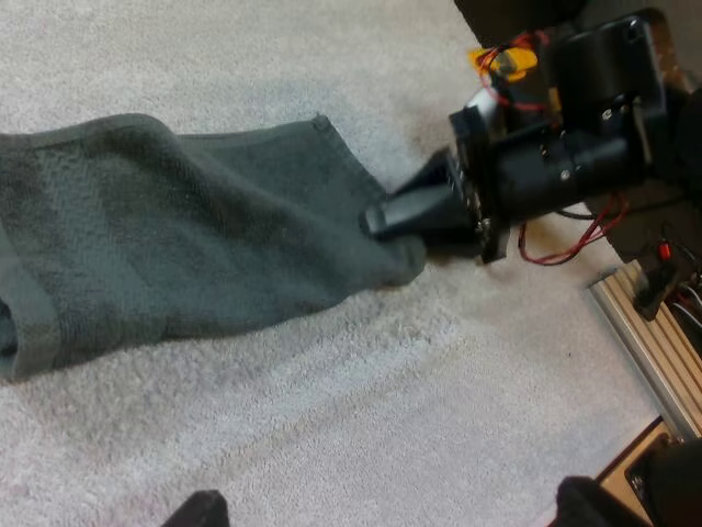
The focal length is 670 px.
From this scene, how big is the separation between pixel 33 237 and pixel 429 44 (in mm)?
421

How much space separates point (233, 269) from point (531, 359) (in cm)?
24.4

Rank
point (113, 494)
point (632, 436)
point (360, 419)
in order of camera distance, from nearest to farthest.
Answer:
point (113, 494)
point (360, 419)
point (632, 436)

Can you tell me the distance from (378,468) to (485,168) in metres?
0.20

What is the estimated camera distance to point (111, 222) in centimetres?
37.1

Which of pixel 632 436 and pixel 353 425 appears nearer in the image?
pixel 353 425

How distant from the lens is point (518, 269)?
1.816ft

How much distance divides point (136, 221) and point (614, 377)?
398 millimetres

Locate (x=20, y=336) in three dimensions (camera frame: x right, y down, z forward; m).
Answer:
(-0.158, 0.028, 0.308)

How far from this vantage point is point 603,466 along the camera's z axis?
503mm

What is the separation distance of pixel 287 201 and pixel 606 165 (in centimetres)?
20.6

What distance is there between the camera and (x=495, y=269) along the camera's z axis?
0.54 m

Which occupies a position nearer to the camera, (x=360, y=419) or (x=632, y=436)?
(x=360, y=419)

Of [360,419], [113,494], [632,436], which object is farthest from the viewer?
[632,436]

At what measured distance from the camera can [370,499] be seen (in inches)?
15.04

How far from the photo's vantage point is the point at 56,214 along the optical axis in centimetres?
35.6

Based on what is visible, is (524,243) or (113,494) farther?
(524,243)

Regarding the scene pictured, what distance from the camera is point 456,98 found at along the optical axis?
61.9 cm

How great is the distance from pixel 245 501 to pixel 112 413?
8.0 centimetres

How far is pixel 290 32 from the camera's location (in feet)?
1.74

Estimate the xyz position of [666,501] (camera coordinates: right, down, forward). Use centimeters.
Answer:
(22.4, 16.9, 50.4)

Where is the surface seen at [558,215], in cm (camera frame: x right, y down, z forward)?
(17.9, -5.5, 62.4)

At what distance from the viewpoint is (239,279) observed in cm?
39.8
